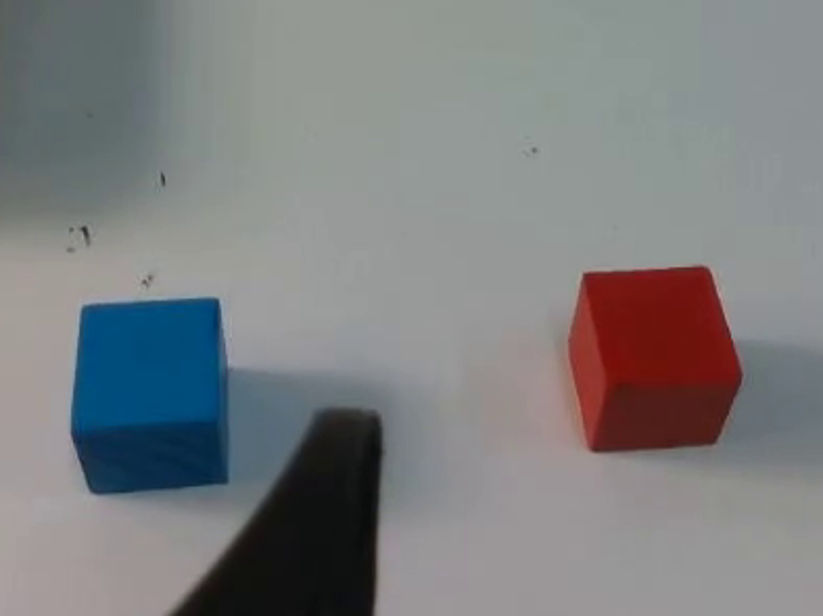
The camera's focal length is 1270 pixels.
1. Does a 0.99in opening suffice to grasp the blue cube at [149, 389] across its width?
No
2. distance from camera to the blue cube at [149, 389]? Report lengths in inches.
16.9in
